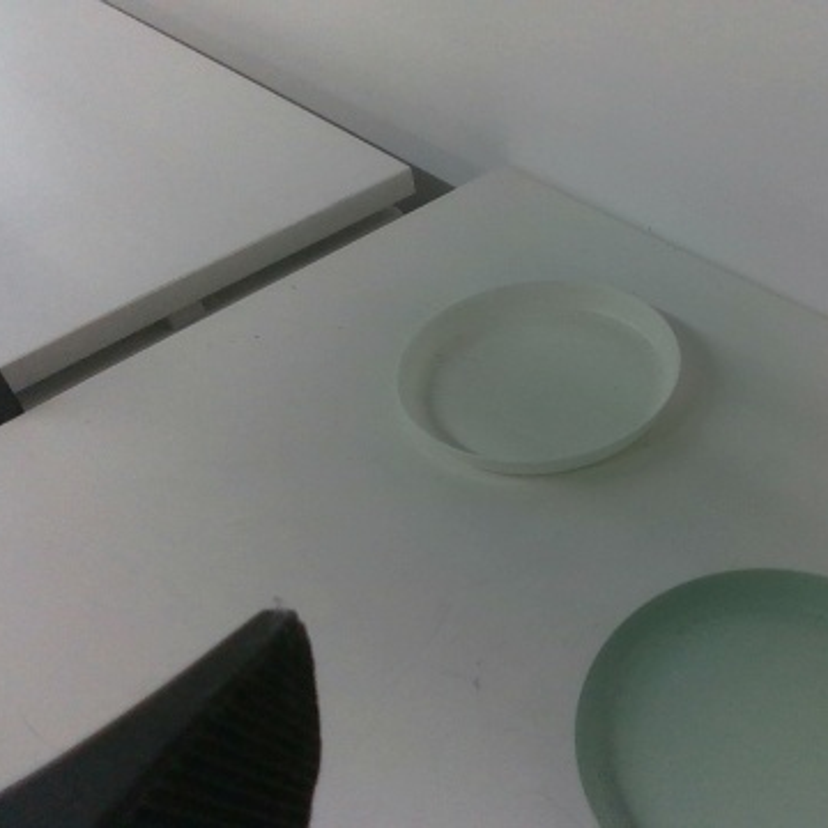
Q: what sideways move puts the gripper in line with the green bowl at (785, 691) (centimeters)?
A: 10 centimeters right.
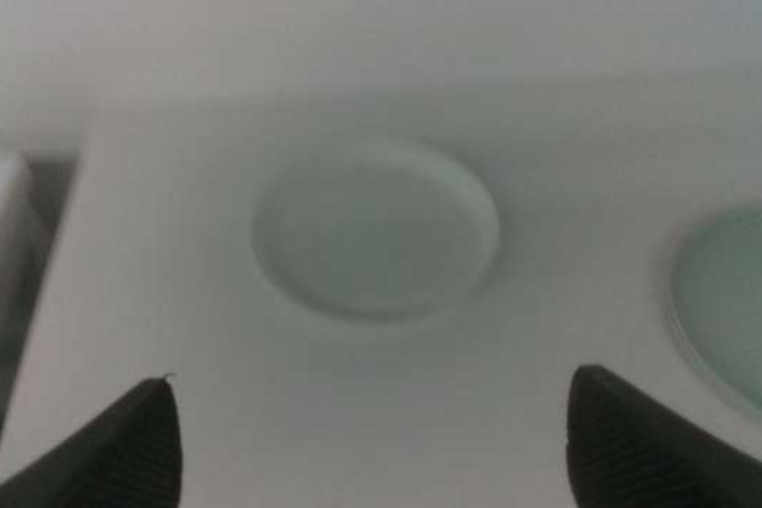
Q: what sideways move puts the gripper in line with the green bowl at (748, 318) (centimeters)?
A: 26 centimeters right.
